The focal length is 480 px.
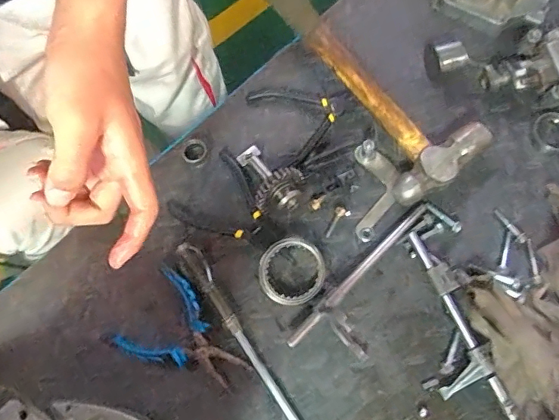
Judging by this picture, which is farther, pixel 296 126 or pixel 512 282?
pixel 296 126

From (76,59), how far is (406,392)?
434mm

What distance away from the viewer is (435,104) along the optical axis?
0.62 m

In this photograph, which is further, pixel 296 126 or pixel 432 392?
pixel 296 126

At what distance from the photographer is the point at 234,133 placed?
24.08 inches

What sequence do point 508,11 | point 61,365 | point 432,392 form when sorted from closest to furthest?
point 432,392, point 61,365, point 508,11

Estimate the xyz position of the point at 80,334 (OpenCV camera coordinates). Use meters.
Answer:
(-0.219, 0.137, 0.552)

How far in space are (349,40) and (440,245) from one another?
31.1cm

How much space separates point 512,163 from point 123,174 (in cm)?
46.6

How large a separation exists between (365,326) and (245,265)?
0.15 meters

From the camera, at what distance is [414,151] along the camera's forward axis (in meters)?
0.55

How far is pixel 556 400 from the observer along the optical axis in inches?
18.16

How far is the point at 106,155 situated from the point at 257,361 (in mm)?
291

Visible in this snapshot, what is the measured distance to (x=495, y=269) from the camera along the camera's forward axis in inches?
20.80

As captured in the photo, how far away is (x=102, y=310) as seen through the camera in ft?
1.81

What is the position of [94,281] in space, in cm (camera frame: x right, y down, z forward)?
(-20.6, 7.9, 55.8)

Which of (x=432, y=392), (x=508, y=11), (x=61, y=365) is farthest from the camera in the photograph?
(x=508, y=11)

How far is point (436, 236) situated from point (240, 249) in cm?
23.2

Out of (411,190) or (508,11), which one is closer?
(411,190)

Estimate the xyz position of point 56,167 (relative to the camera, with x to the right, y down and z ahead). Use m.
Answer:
(-0.132, -0.025, 0.295)

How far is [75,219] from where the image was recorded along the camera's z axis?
0.34m

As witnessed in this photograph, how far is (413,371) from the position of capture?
50.6 cm

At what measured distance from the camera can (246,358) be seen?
518mm
